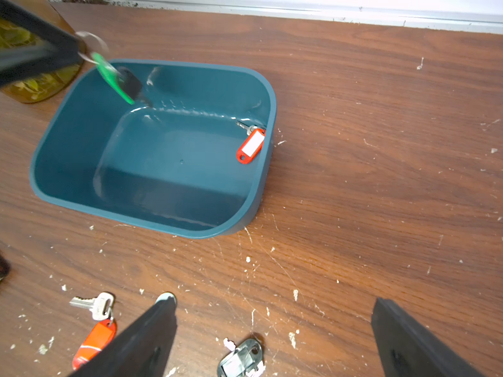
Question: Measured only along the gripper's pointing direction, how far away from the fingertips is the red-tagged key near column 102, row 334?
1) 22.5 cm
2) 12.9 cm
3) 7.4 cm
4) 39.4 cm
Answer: 3

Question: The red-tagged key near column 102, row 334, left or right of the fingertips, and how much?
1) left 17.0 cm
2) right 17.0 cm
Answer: 1

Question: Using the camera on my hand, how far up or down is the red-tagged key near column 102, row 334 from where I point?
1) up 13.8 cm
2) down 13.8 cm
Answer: 2

